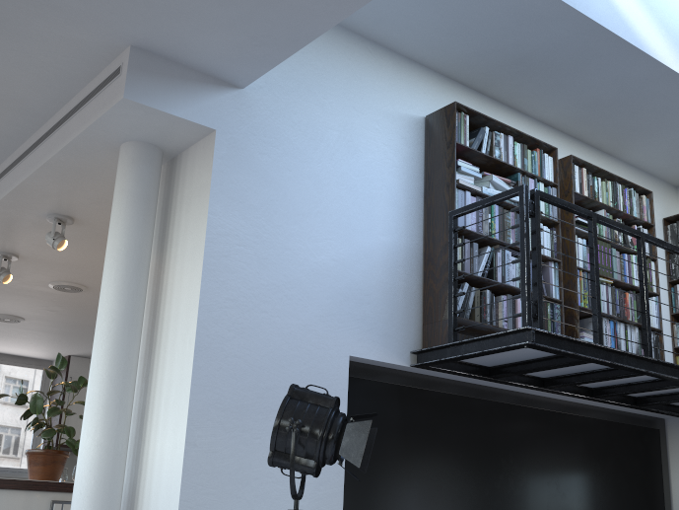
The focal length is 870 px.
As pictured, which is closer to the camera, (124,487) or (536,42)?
(124,487)

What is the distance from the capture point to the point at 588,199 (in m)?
6.35

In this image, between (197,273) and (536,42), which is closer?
(197,273)

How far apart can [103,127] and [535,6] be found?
2.63 m

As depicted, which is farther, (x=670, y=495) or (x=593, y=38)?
(x=670, y=495)

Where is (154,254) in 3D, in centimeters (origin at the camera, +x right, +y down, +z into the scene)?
(-106, -1, 511)

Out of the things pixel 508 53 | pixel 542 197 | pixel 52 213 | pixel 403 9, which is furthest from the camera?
pixel 52 213

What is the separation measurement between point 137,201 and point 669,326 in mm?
4557

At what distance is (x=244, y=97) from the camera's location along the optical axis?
499 centimetres

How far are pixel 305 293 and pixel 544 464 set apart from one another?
7.51 feet

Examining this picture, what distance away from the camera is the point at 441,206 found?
18.1 feet

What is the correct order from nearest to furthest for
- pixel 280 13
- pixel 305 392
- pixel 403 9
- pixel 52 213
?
pixel 305 392, pixel 280 13, pixel 403 9, pixel 52 213

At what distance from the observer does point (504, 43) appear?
566cm

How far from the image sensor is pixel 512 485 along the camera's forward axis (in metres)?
5.76

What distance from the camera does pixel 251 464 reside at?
4.50 m

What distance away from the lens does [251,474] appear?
448cm

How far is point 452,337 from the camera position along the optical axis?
507 centimetres

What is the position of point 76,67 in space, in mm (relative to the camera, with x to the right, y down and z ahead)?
(-1430, -1022, 4881)

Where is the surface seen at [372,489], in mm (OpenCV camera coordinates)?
(190, 1357, 5060)

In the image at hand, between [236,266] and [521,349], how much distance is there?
5.69ft

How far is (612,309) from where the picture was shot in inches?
245

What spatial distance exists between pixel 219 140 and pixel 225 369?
1246mm

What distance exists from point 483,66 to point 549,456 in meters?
2.75
